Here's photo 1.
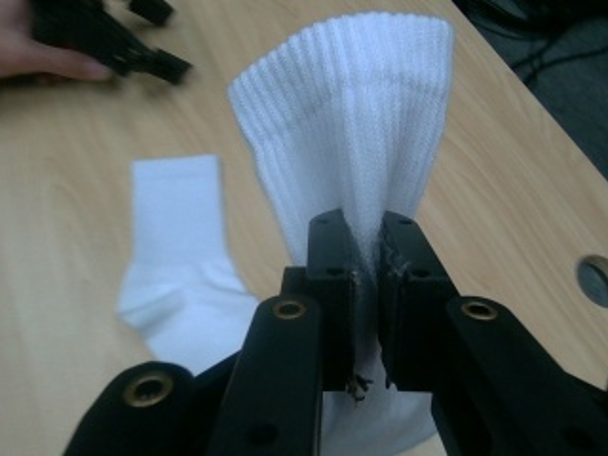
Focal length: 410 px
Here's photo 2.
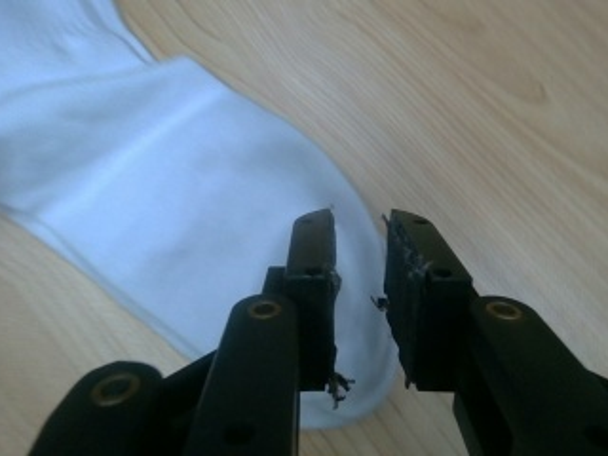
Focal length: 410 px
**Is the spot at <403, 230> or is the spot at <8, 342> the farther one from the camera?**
The spot at <8, 342>

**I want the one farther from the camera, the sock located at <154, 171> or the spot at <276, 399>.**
The sock located at <154, 171>

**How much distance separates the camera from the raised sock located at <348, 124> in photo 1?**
11.1 cm

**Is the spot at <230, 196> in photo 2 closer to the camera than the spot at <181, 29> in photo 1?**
Yes

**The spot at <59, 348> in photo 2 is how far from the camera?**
15.0 cm

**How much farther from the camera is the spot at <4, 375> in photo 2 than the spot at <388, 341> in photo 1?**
6.5 cm

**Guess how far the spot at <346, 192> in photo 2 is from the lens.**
16.5 cm

